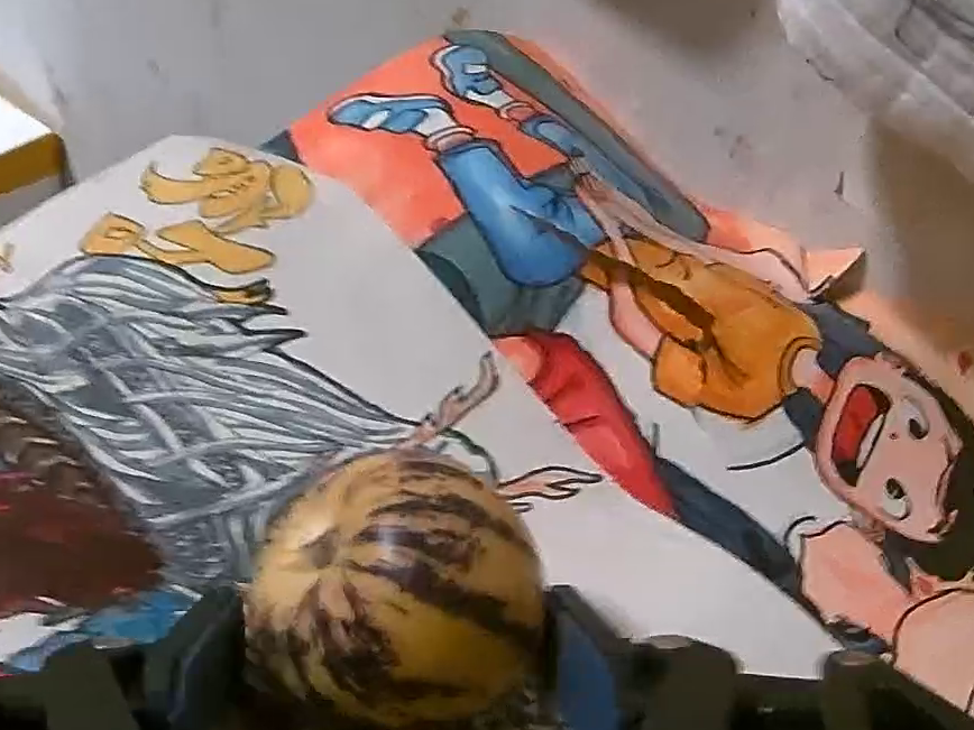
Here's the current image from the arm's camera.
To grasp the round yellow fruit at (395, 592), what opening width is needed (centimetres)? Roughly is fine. 5 cm
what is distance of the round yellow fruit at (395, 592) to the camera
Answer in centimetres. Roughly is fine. 12 cm
